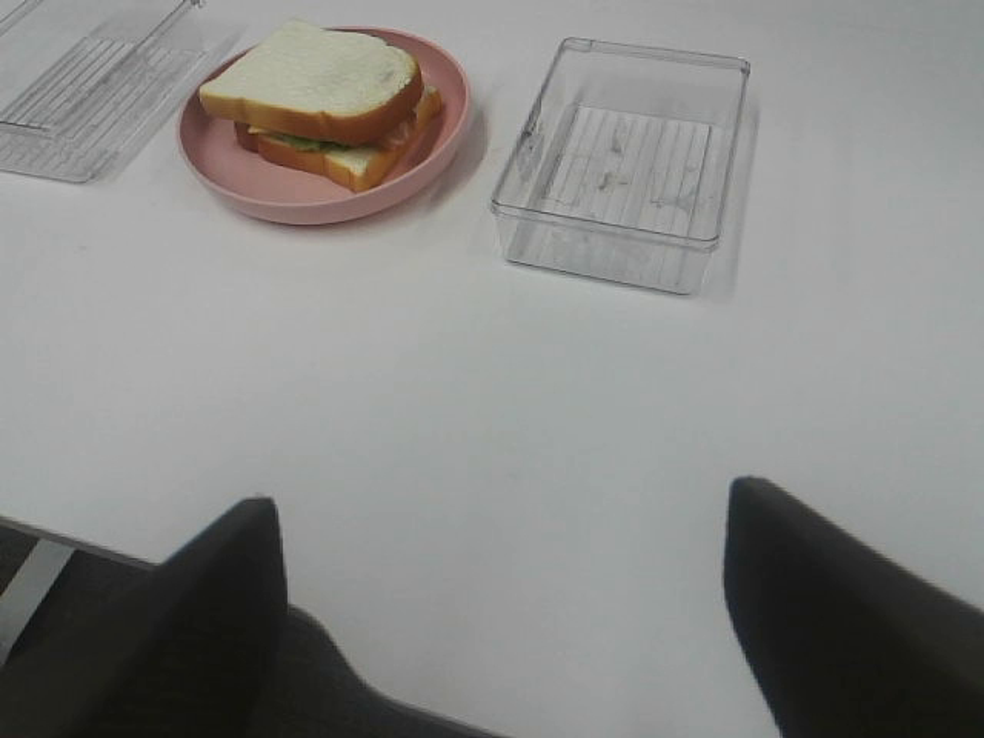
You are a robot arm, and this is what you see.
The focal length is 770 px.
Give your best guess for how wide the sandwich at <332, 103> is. Roughly 131 millimetres.
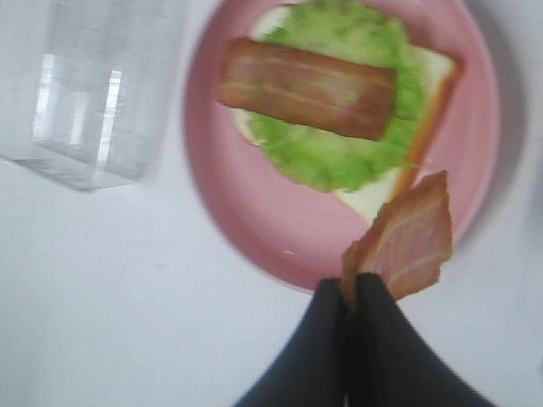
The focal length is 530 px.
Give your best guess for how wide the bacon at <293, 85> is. Roughly 42 millimetres.
